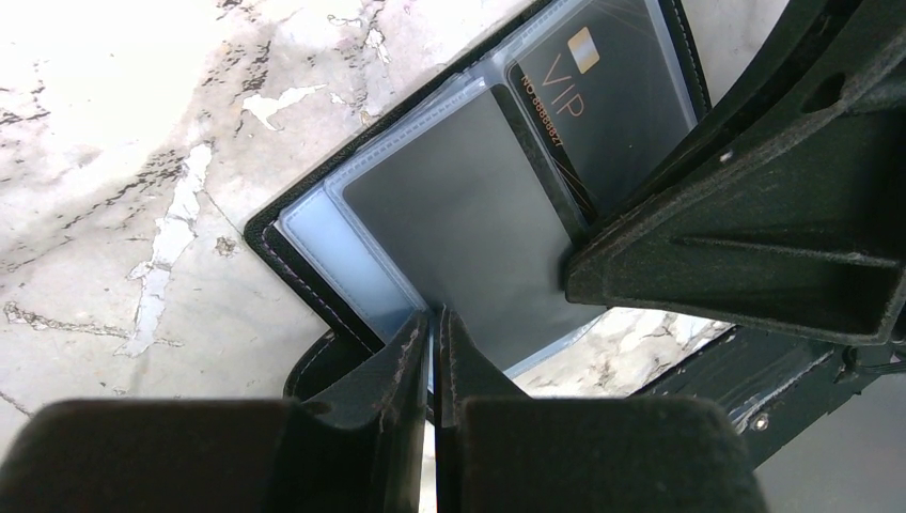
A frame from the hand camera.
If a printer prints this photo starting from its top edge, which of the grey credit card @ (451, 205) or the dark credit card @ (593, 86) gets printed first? the dark credit card
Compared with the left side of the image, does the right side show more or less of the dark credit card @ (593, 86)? more
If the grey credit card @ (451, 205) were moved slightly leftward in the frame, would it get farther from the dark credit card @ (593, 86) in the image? yes
